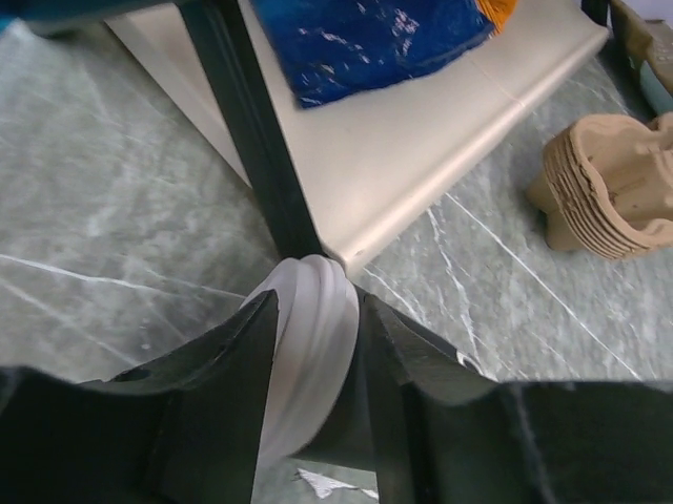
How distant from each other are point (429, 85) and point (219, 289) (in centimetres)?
21.4

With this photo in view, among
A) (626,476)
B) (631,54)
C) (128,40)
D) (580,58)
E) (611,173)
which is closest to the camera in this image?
(626,476)

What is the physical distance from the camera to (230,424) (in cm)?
8.6

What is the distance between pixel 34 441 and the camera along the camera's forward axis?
0.115 ft

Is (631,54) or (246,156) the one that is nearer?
(246,156)

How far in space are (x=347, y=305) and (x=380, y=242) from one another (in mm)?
90

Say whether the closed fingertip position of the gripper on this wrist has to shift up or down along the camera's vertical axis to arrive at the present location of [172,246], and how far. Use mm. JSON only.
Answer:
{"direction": "up", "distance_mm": 22}

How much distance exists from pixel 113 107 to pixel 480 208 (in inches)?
10.33

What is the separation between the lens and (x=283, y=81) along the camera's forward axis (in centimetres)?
25.4

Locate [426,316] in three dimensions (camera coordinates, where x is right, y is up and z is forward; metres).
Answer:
(0.059, -0.040, 0.267)

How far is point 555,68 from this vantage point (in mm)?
381

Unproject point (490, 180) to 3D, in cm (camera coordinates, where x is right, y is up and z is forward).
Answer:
(12.8, 6.1, 33.7)

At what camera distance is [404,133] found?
0.908ft

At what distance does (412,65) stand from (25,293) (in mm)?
262

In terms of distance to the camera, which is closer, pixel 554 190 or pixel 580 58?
pixel 554 190

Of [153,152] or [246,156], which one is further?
[153,152]

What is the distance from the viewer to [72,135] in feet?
0.745

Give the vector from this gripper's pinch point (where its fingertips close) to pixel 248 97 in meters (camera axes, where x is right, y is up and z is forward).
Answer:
(-0.029, 0.081, 0.015)

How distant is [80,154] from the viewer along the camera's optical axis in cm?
22.5

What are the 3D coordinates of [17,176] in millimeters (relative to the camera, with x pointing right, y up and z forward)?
(-163, 40, 209)

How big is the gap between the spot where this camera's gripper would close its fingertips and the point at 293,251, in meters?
0.063

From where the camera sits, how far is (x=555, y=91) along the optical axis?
0.422 meters

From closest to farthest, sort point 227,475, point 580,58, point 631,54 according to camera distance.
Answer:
point 227,475 < point 580,58 < point 631,54

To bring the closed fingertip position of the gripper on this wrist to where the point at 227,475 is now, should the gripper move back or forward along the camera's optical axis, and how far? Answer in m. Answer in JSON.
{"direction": "back", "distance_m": 0.065}

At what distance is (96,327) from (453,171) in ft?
0.761

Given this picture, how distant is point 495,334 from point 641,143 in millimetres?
200

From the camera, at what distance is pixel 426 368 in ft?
0.270
